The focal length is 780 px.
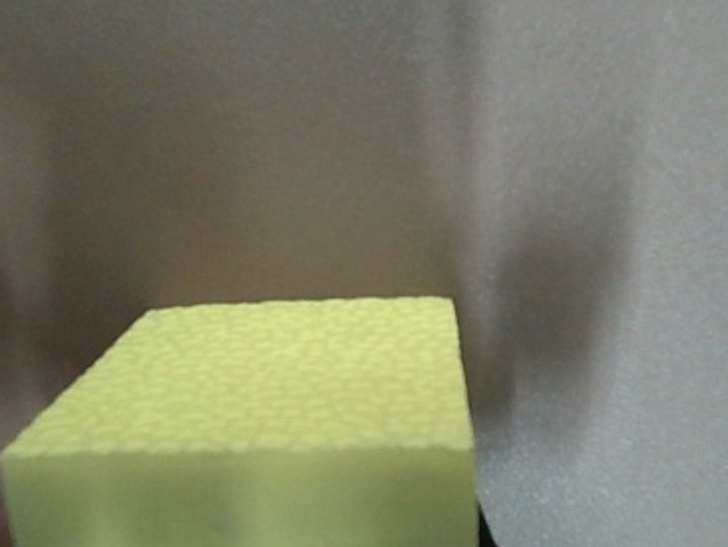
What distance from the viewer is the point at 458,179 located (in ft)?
0.457

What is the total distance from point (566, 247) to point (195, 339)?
0.068 metres

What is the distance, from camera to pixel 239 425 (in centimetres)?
9.8

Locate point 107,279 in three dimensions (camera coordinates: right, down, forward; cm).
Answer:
(-5.0, 0.1, 15.0)

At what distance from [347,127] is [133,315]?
57 mm

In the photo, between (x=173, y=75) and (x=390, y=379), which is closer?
(x=390, y=379)

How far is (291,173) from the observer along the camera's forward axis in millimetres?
141

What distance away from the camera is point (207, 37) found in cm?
13.4

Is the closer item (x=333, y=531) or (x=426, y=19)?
(x=333, y=531)

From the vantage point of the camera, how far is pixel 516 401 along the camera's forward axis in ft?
0.502

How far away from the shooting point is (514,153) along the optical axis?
137mm

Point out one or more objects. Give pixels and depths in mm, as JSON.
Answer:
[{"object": "yellow block", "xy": [263, 525], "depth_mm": 95}]

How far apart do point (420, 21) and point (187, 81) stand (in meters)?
0.042

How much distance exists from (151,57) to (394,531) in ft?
0.298

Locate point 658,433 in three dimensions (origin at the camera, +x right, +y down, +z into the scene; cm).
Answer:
(5.7, 3.1, 15.3)

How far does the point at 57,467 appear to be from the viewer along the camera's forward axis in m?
0.095

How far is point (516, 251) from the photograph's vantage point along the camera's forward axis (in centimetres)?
14.3

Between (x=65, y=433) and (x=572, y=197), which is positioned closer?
(x=65, y=433)
